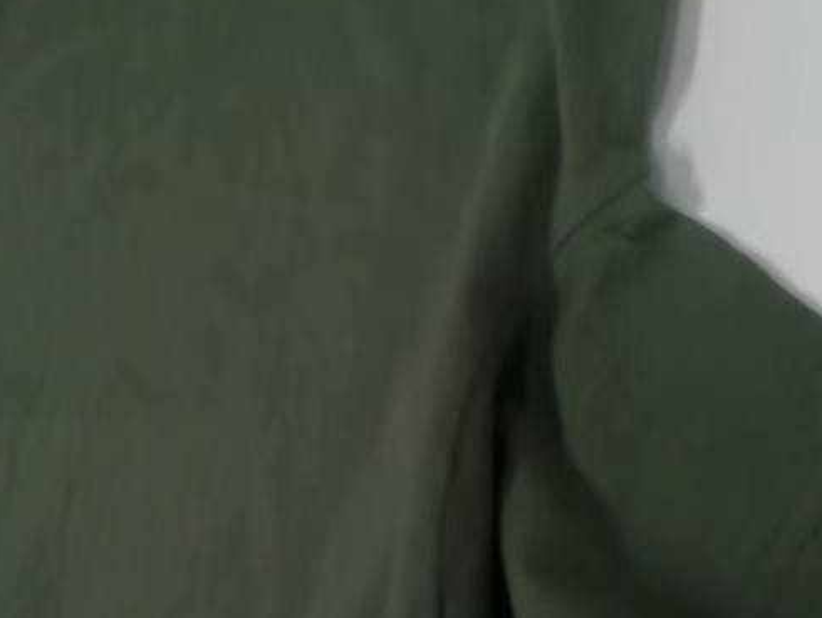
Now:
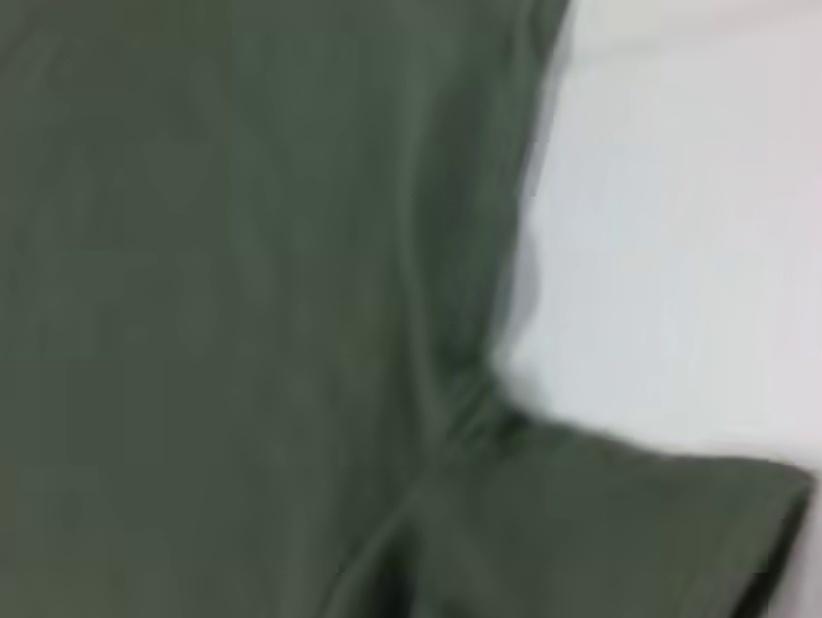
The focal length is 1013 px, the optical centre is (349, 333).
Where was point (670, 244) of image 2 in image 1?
out of view
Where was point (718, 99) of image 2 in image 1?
out of view
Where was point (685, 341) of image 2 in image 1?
out of view
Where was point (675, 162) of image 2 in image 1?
out of view
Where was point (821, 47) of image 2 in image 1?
out of view
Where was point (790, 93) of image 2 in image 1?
out of view
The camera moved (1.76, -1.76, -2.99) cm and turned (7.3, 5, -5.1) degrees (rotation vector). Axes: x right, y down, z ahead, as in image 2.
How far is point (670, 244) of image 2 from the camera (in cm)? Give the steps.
Match in image 1: out of view, so can't triangulate
Depth by eye ≈ 29.2 cm
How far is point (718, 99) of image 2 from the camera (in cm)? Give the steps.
Match in image 1: out of view, so can't triangulate
Depth by eye ≈ 30.6 cm
